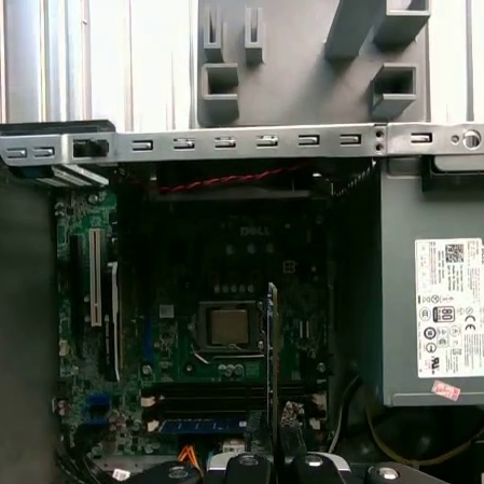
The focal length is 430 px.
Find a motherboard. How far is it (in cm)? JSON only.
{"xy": [168, 361], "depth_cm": 38.5}
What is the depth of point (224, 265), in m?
0.38
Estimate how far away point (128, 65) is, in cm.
39.7
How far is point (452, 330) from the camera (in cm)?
23.8
